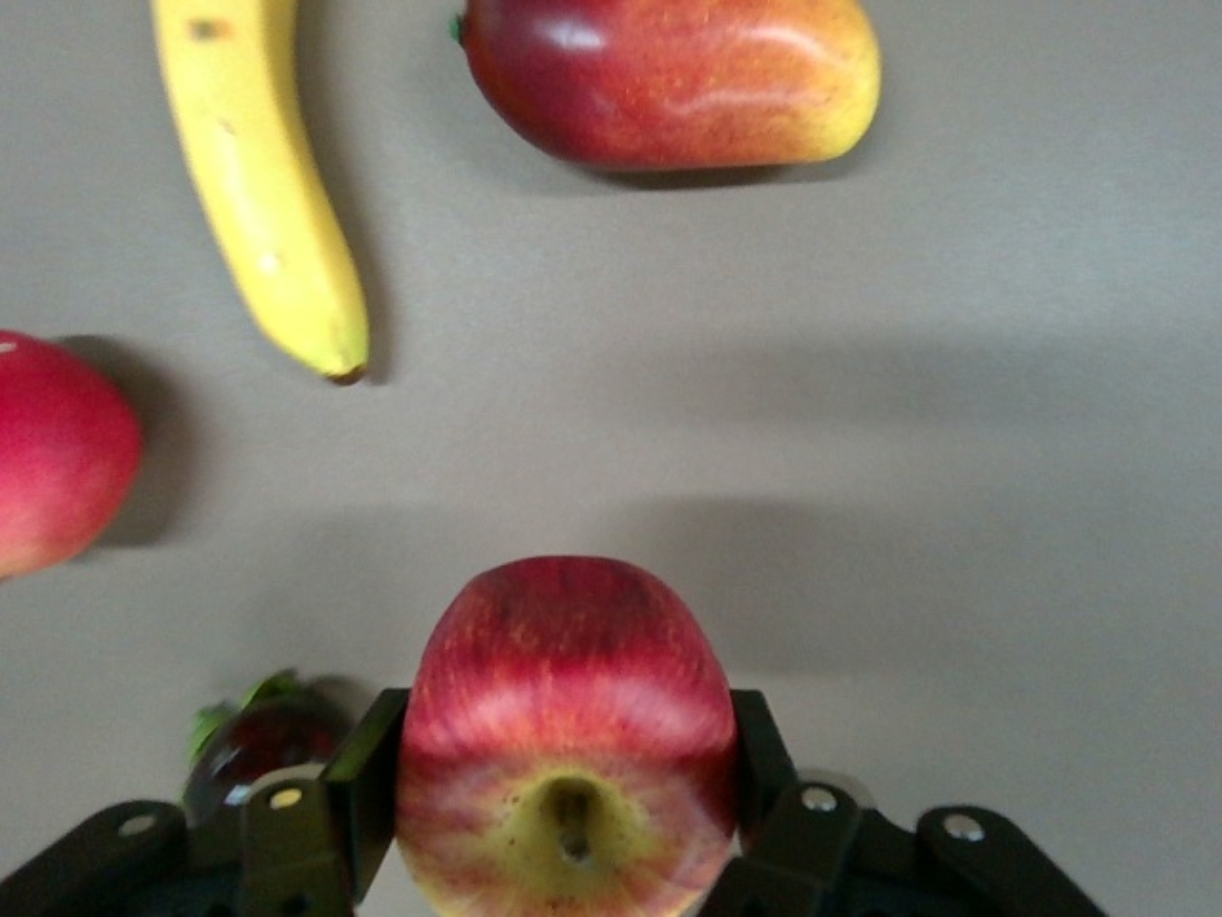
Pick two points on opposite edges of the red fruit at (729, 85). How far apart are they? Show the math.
Physical size ≈ 11.5 cm
Endpoints: (478, 85), (879, 85)
Size in pixels = 879 - 478 = 401 px
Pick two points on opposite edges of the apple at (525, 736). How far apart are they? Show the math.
Physical size ≈ 5.9 cm
Endpoints: (403, 736), (736, 736)
Size in pixels = 736 - 403 = 333 px
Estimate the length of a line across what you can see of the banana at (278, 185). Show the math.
Physical size ≈ 3.6 cm
Endpoints: (202, 202), (320, 176)
Size in pixels = √((320 - 202)² + (202 - 176)²) = 121 px
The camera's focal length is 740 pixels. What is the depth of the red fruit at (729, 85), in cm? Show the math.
Distance = focal length × physical size / size in pixels = 740 × 11.5 / 401 = 21.2 cm
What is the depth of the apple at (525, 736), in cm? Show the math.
Distance = focal length × physical size / size in pixels = 740 × 5.9 / 333 = 13.1 cm
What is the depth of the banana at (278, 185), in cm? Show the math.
Distance = focal length × physical size / size in pixels = 740 × 3.6 / 121 = 22.0 cm
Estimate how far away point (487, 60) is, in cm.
20.5
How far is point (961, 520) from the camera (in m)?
0.270
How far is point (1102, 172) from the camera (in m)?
0.246
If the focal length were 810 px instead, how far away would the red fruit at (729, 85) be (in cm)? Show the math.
Distance = focal length × physical size / size in pixels = 810 × 11.5 / 401 = 23.2 cm
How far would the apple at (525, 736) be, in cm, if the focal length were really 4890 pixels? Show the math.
Distance = focal length × physical size / size in pixels = 4890 × 5.9 / 333 = 86.6 cm
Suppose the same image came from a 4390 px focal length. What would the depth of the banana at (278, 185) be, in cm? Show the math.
Distance = focal length × physical size / size in pixels = 4390 × 3.6 / 121 = 130.6 cm
